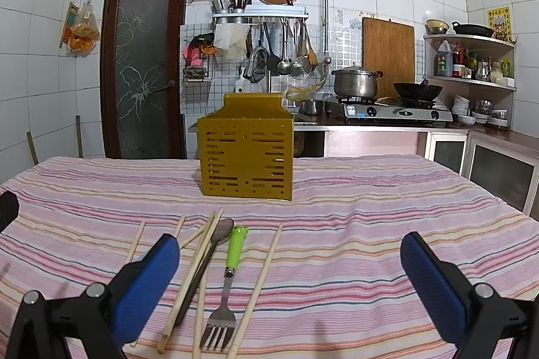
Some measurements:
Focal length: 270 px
40 cm wide hole, the pot at (353,81) pass or not
(A) Yes (B) No
-> A
Which is closer to the camera if you compare the pot at (353,81) and the striped cloth at (344,349)?
(A) the striped cloth (B) the pot
-> A
Compute the depth of the fork at (221,324) in camera coordinates.
(A) 18 cm (B) 59 cm (C) 33 cm (D) 10 cm
-> A
